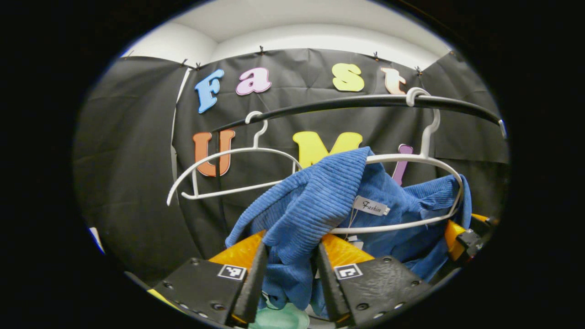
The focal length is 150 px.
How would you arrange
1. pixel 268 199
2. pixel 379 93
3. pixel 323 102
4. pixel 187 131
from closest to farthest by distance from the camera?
pixel 268 199
pixel 323 102
pixel 379 93
pixel 187 131

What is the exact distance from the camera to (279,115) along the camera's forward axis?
232mm

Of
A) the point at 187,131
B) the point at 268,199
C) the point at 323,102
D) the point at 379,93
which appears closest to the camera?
the point at 268,199

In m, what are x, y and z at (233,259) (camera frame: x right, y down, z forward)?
(-0.040, 0.071, 0.076)

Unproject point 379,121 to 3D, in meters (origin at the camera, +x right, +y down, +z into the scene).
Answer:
(0.420, -0.249, 0.576)

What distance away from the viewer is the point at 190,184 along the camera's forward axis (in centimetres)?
71.6

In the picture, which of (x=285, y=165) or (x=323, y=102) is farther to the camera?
(x=285, y=165)

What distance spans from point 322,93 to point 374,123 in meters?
0.29

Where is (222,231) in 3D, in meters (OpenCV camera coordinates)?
(-0.416, 0.437, 0.735)

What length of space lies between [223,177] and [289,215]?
0.70 m

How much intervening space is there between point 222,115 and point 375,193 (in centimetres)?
78.4

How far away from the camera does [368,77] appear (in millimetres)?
553

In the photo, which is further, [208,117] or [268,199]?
[208,117]

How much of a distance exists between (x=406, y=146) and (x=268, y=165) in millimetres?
695

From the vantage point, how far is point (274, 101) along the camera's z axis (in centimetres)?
64.1

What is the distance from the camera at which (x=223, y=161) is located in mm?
698

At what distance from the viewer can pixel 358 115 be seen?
0.59 meters

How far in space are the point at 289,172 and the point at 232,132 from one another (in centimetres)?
37.2

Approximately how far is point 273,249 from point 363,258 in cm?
7.6

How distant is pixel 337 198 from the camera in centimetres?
10.4

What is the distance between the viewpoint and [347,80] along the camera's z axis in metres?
0.57

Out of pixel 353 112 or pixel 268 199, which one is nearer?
pixel 268 199

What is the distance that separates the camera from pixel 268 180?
2.221 ft
